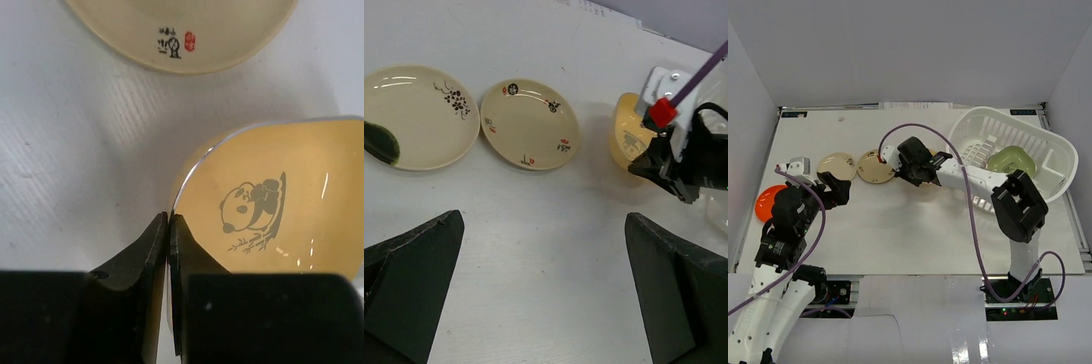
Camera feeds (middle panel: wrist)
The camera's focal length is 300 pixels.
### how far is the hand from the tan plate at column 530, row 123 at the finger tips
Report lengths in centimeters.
31.5 centimetres

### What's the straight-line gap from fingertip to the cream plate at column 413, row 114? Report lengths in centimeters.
30.5 centimetres

